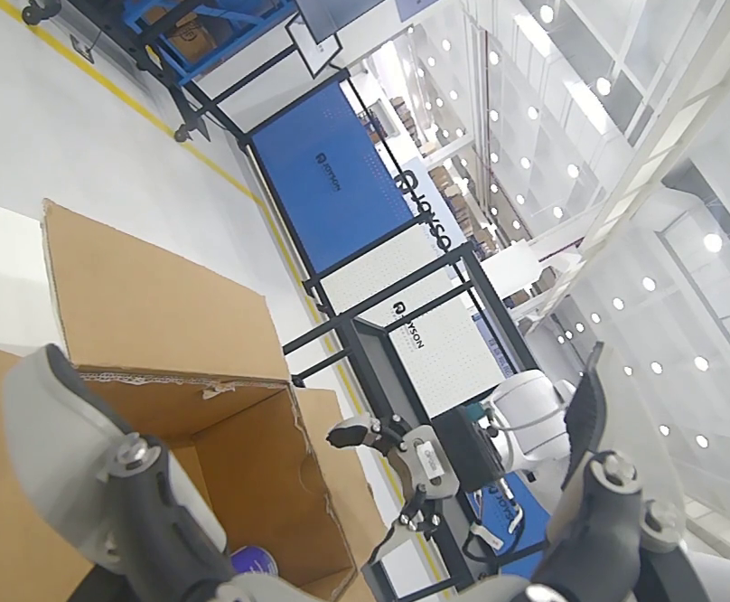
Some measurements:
Find the distance between the surface at x=361, y=294 and the camera.
A. 11.0ft B. 15.5ft
A
The surface at x=382, y=482 is how far from the surface at x=491, y=74?
A. 4.3ft B. 6.7ft C. 15.8ft D. 10.3ft
C
what is distance of the surface at x=491, y=74 to the camera
A. 10.8ft B. 17.2ft
B
Could you estimate how far the surface at x=336, y=115 is from the camera?
A. 16.9ft B. 12.0ft
B
When you look at this picture and think about how far things are from the camera, which would you say is nearer, the surface at x=379, y=401 or the surface at x=253, y=17?
A. the surface at x=253, y=17 B. the surface at x=379, y=401
B
